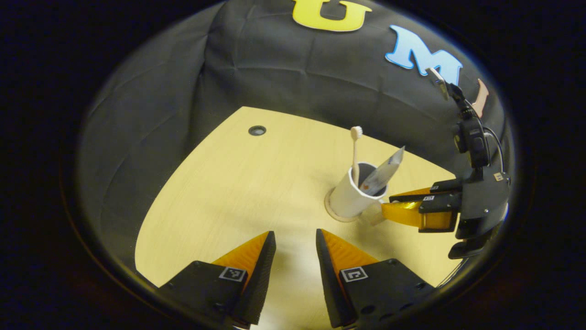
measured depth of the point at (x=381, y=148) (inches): 17.3
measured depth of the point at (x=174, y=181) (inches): 11.0
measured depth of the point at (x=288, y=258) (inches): 8.6
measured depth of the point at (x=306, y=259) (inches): 8.6
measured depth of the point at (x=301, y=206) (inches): 11.4
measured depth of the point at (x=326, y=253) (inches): 3.7
